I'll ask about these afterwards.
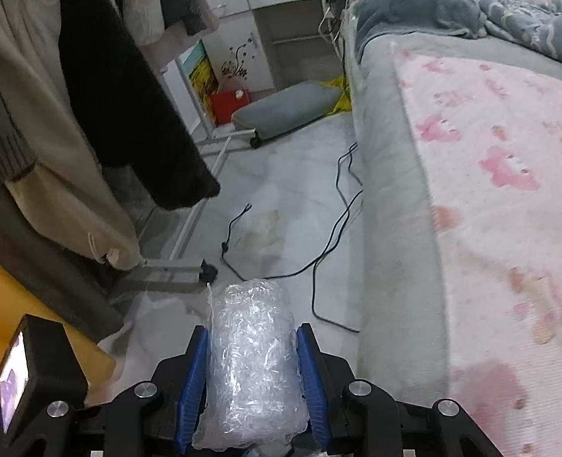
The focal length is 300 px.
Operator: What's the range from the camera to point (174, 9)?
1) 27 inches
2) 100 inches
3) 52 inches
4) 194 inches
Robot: 1
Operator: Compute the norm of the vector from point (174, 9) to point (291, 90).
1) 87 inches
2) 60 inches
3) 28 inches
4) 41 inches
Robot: 3
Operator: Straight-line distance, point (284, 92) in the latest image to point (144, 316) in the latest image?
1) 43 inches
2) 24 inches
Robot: 1
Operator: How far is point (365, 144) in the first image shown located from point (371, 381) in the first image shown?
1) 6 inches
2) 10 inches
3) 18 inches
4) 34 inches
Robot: 3
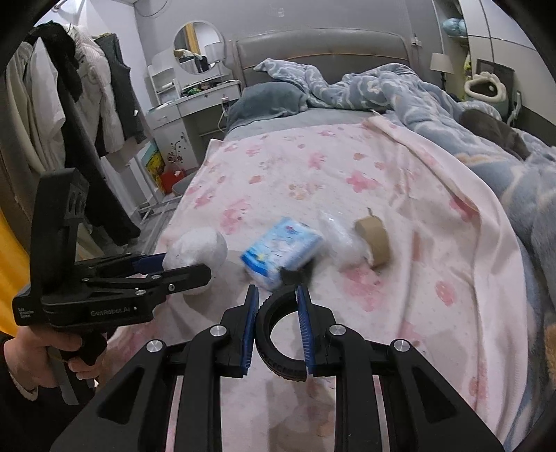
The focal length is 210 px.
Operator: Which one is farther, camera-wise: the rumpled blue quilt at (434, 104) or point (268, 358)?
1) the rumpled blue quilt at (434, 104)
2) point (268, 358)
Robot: 1
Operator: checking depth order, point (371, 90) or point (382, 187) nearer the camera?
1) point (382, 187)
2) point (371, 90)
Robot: 1
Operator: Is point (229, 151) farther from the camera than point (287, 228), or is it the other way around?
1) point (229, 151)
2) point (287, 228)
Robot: 1
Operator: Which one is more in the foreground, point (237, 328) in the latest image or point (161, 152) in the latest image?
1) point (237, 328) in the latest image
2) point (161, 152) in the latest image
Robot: 1
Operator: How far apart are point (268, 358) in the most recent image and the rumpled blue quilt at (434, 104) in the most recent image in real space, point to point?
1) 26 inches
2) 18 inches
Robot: 1
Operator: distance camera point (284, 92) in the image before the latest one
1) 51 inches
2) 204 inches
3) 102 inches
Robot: 1
